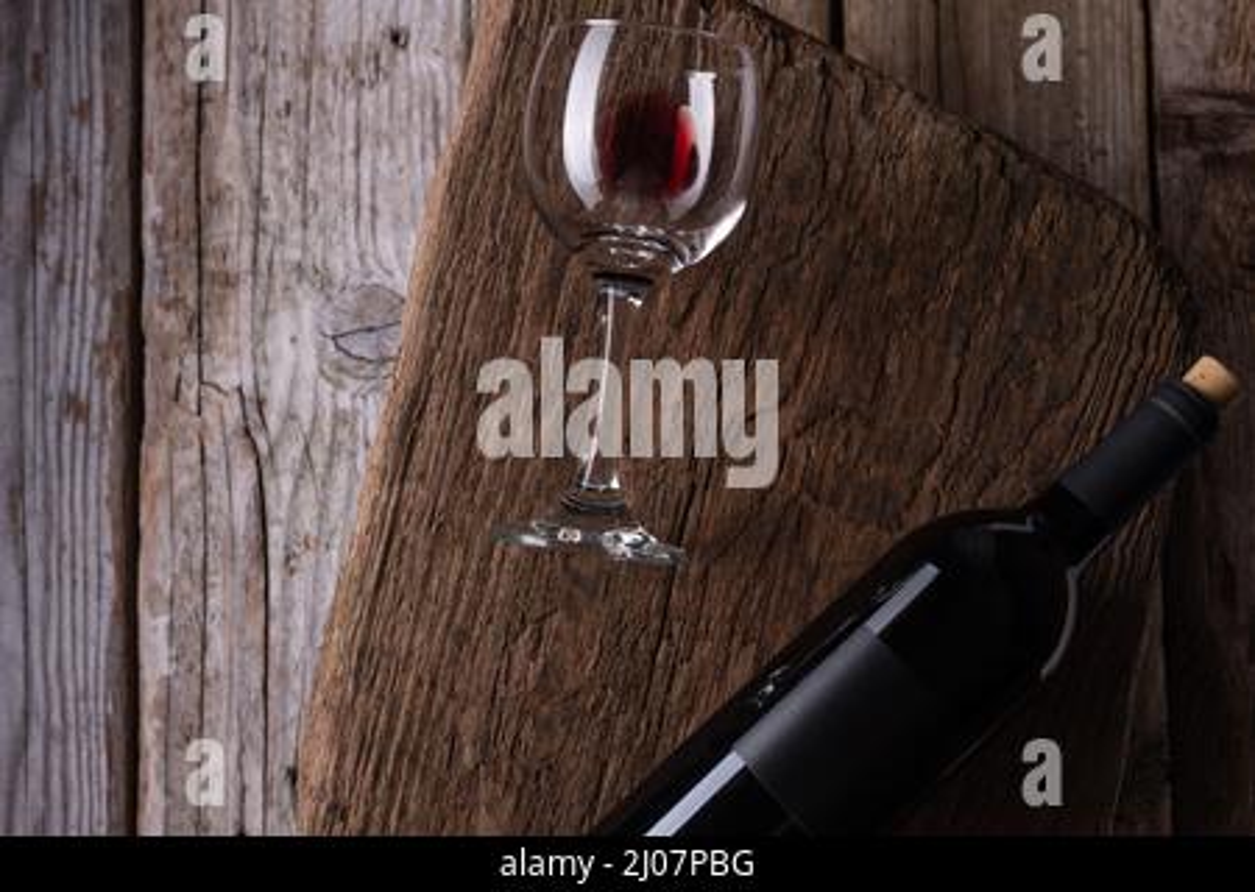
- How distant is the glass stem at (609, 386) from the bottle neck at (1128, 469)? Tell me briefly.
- 9.3 inches
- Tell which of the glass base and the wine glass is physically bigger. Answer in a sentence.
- The wine glass is the larger one.
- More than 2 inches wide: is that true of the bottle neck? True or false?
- false
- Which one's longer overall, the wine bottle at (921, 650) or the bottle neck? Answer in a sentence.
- bigger is the wine bottle
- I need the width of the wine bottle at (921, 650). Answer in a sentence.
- It measures about 2.8 inches.
